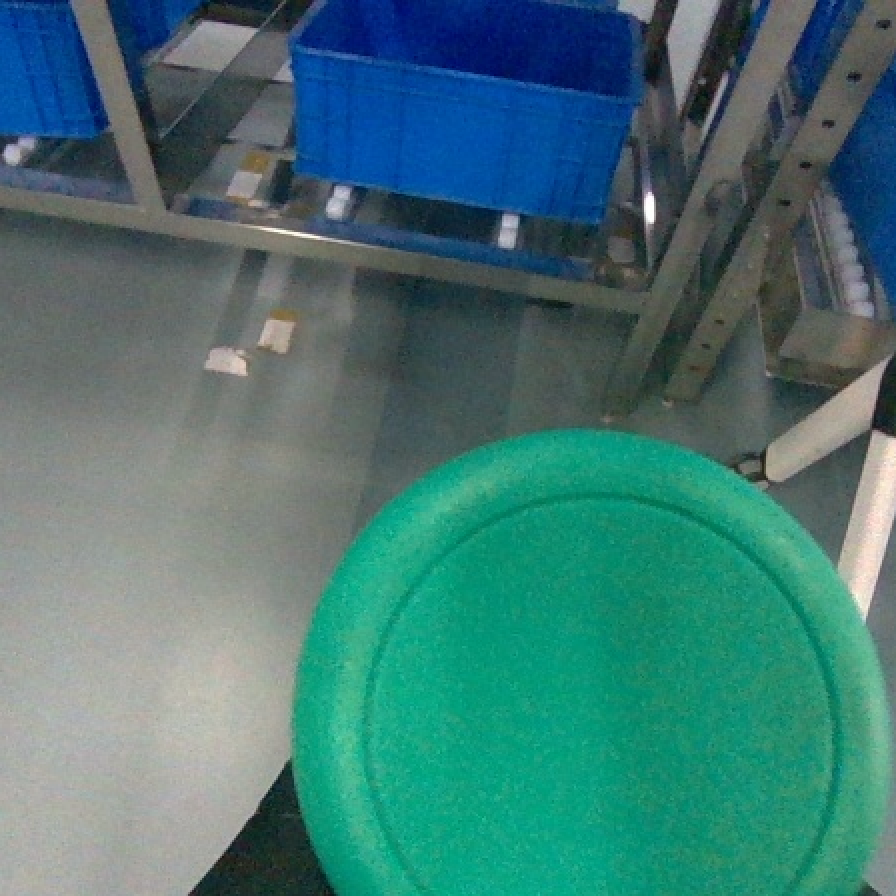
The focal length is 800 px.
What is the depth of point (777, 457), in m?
1.06
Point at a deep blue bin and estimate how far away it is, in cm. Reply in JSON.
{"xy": [509, 135], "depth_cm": 97.5}
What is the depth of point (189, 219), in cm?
100.7
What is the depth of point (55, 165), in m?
1.24
